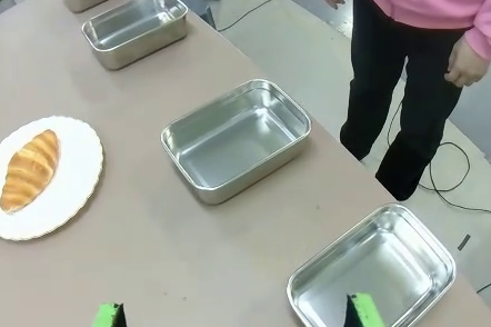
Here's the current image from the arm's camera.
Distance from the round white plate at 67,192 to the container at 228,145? About 246 mm.
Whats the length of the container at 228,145 About 189 mm.
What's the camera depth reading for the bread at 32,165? About 553 mm.
